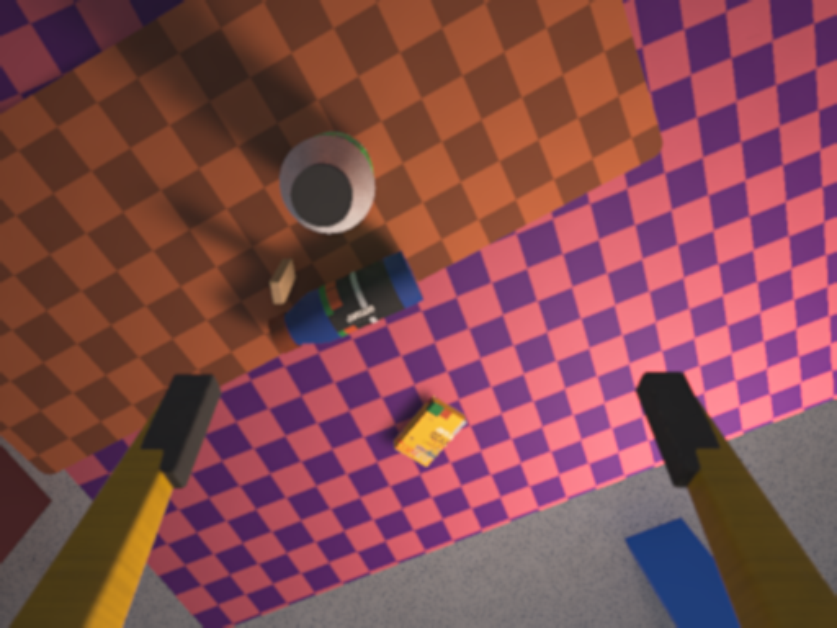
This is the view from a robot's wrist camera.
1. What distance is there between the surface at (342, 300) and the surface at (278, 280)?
~4.9 cm
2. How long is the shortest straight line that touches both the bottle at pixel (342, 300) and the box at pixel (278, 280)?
~1.2 cm
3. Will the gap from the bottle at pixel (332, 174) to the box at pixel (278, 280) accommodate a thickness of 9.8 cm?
Nope
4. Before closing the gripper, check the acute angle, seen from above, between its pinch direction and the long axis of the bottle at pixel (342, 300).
~23 degrees
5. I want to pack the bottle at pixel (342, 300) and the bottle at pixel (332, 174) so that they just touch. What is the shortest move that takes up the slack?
~4.4 cm
